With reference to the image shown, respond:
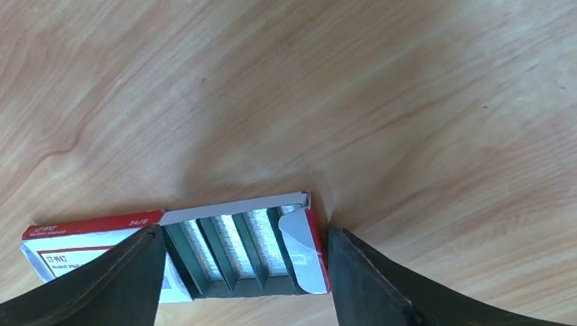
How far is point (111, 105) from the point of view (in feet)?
0.46

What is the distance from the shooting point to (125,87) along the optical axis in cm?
13.5

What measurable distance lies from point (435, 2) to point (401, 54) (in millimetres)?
14

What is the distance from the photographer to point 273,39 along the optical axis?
0.394ft

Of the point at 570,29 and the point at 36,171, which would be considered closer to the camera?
the point at 570,29

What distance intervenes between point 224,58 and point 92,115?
5.3 cm

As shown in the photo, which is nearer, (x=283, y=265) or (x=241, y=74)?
(x=241, y=74)

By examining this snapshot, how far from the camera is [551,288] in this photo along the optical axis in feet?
0.48

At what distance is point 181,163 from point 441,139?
83 mm

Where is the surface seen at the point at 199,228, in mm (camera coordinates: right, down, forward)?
(-32, 23, 149)

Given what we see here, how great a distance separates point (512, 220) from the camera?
13.6 cm

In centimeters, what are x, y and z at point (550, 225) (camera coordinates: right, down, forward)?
(7.8, 1.9, 13.5)

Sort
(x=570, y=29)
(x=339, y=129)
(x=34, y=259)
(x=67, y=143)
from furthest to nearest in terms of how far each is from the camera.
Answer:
(x=34, y=259)
(x=67, y=143)
(x=339, y=129)
(x=570, y=29)

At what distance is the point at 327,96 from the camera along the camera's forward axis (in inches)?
4.96

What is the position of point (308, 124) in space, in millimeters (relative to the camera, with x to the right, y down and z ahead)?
(6, -11, 131)

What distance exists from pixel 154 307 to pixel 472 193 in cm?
10.1

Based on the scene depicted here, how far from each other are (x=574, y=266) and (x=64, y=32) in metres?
0.17

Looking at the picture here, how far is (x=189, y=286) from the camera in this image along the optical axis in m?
0.16

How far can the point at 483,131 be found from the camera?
0.12 m

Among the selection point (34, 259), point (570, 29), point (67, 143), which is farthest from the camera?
point (34, 259)

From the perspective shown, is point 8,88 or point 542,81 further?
point 8,88

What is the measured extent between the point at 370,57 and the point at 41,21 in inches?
3.94

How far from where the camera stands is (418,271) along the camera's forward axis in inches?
5.99
